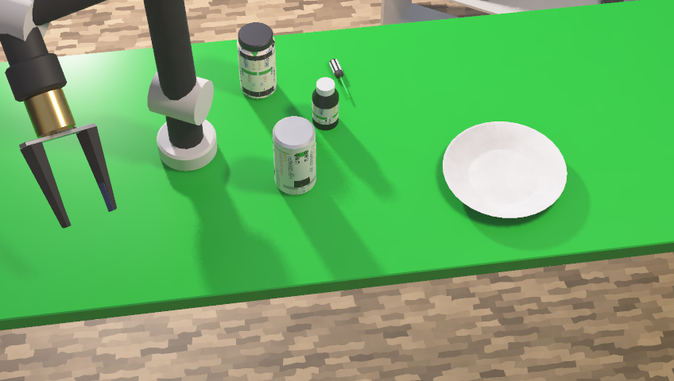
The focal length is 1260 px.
(1) Straight-line distance, the point at column 288, row 178 to the screwdriver seen at column 338, row 72 in m?
Solution: 0.27 metres
(2) What's the length of the vector from the plate seen at column 505, row 169 to the bottle seen at column 325, row 105 in m?
Solution: 0.31 metres
(3) Along the viewing direction, how far away is the point at column 288, row 178 in m?
Solution: 1.96 metres
(4) please estimate depth for the screwdriver seen at column 338, row 72
[m]
Solution: 2.14 metres
(5) From the camera, how far is the point at column 107, row 219 in m?
Solution: 1.96 metres
(6) distance camera the plate seen at column 505, row 169
[m]
Solution: 2.02 metres
